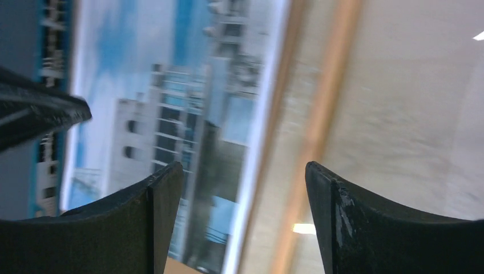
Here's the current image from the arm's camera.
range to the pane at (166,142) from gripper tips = 7 inches
